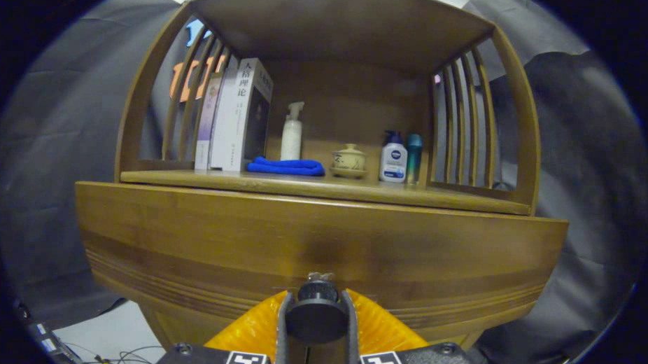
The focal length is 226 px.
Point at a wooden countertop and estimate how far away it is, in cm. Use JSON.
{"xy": [447, 195], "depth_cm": 19.9}
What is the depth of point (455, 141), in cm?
41.3
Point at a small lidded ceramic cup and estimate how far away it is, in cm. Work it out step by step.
Pixel: (349, 161)
Endpoints: (332, 159), (366, 162)
Size in the image = sqrt((366 - 332)^2 + (162 - 159)^2) = 34 px
Real size ≈ 7.4 cm
Depth = focal length * real size / size in the image = 226 * 7.4 / 34 = 49.2 cm
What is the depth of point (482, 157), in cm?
33.5
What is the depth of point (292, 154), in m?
0.491
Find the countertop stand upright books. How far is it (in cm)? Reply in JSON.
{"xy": [234, 115], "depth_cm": 36.9}
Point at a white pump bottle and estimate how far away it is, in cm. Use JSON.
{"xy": [290, 132], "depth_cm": 48.8}
